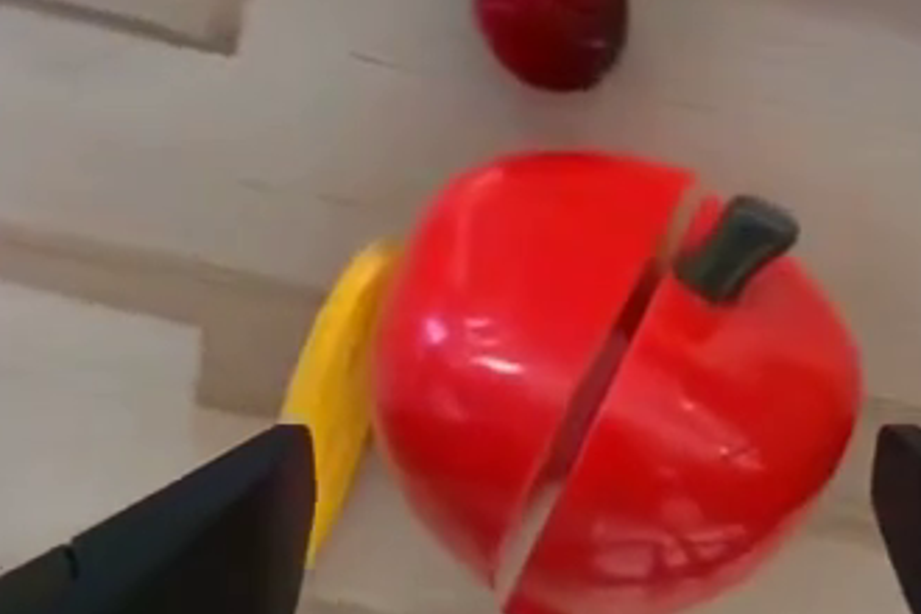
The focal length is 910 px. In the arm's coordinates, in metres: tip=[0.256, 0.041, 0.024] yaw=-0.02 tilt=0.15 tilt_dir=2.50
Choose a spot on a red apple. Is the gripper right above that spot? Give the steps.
Red apple: pixel (607, 380)
Where the gripper would land: (621, 464)
Error right in the image ≈ -0.002 m
Error up in the image ≈ 0.015 m
Image right, in the arm's axes = (cos(yaw), sin(yaw)) = (cos(-0.02), sin(-0.02)) = (1.000, -0.020)
Image up, in the arm's axes = (-sin(yaw), cos(yaw)) = (0.020, 1.000)
Move = error right · image right + error up · image up = -0.002 · (1.000, -0.020) + 0.015 · (0.020, 1.000) = (-0.002, 0.015) m
Target = tip + move = (0.256, 0.041) + (-0.002, 0.015) = (0.254, 0.056) m
Distance to move = √((-0.002)² + 0.015²) = 0.015 m
Lined up (within 0.02 m)? 0.015 < 0.02, so yes
